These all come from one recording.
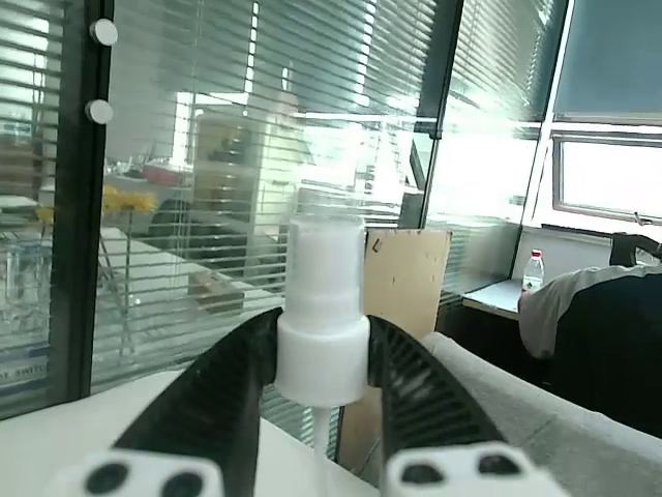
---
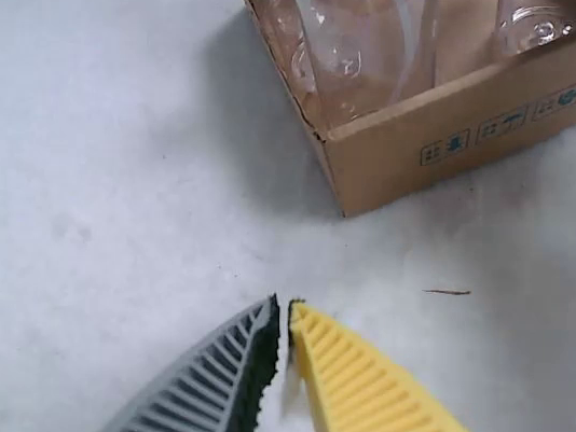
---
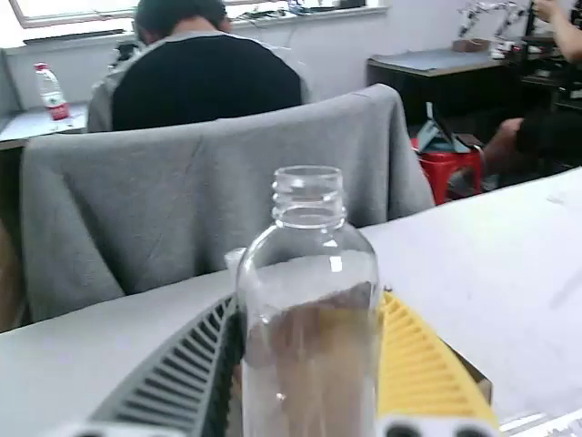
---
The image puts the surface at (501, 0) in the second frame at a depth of 23 centimeters.
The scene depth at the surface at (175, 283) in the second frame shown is 20 centimeters.
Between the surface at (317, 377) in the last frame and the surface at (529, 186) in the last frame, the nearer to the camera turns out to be the surface at (317, 377) in the last frame.
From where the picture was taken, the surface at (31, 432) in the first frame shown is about 61 centimeters away.
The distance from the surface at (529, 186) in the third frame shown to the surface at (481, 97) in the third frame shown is 140 centimeters.
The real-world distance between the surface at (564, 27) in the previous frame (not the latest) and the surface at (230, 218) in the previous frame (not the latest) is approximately 17 centimeters.
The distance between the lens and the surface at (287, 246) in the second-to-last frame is 20 centimeters.
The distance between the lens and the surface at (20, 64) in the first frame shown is 55 centimeters.
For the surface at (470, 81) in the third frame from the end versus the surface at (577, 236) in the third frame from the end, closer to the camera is the surface at (470, 81) in the third frame from the end.
